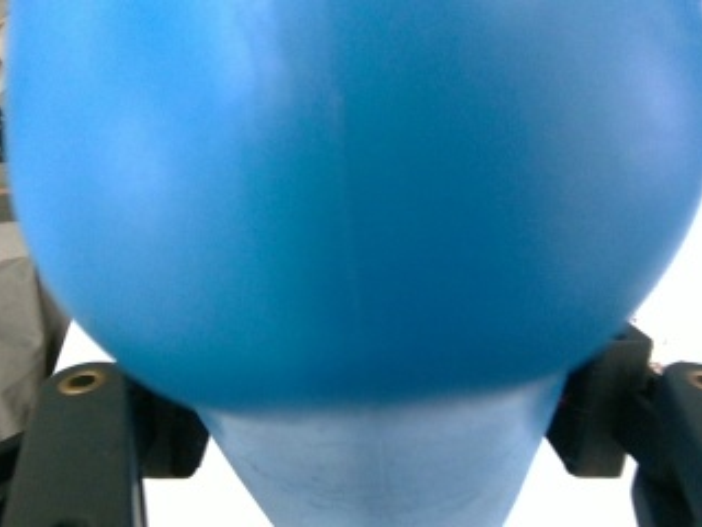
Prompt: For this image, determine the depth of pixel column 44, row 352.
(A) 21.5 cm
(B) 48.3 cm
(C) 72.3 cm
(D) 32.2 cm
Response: D

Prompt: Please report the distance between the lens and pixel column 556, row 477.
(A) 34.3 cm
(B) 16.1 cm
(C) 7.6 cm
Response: B

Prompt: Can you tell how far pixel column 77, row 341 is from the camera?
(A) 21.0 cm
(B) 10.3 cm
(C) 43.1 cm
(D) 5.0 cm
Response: A

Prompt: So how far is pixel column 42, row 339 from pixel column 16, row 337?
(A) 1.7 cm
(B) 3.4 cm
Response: A

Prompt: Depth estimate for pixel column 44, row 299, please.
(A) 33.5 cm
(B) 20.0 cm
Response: A

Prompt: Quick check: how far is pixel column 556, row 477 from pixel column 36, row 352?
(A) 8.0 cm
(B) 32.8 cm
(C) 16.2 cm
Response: B

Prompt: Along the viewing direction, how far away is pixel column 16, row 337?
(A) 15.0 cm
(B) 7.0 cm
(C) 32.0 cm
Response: C

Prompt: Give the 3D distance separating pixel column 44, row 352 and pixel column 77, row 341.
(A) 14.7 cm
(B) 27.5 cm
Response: A

